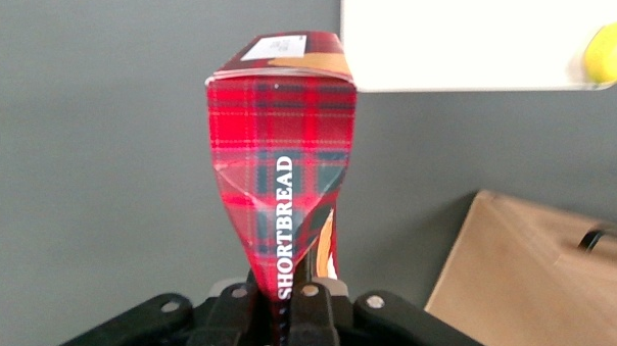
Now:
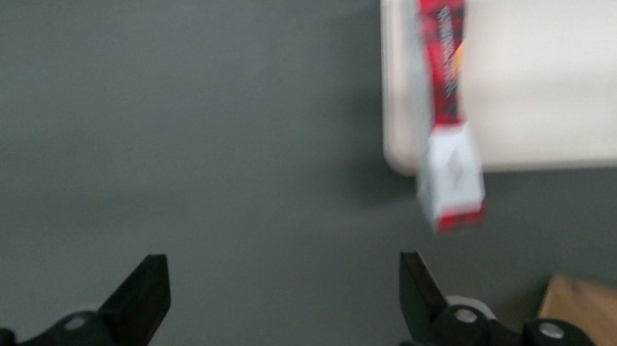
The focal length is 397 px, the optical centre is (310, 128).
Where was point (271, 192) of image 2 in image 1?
hidden
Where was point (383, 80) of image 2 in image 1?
[348, 3]
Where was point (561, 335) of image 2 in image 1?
on the gripper
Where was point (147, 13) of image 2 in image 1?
out of view
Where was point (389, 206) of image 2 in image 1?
hidden
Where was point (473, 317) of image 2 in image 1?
on the gripper
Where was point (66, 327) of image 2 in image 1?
on the gripper
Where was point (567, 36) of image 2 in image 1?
out of view
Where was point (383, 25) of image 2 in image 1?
out of view
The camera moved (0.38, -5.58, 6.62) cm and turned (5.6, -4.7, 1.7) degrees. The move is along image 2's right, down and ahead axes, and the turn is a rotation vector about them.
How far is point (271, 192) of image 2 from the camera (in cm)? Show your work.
Same point in image 1: hidden, so can't triangulate
Estimated depth ≈ 46.8 cm
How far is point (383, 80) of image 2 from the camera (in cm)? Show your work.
Same point in image 1: (348, 3)
Lens distortion: small
Without the rotation = (348, 3) rotated by (-5.6, 4.7, -1.7) degrees = (377, 42)
Disparity in y = 42 - 80 = -38 px
Pixels from centre = 42 - 128 = -86 px
Depth = (focal length × move down - pixels from centre × move ahead) / disparity = (397 × (-5.58) - (-86) × 6.62) / (-38) = (-2215.26 - (-569.32)) / (-38) = -1645.94 / (-38) = 43.3 cm
